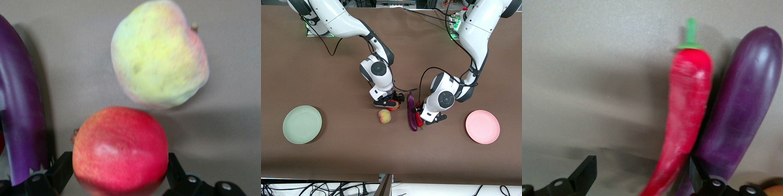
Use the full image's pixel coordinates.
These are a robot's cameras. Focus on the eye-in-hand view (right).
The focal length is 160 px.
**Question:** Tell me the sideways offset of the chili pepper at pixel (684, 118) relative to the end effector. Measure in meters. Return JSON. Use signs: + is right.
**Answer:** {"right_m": 0.035}

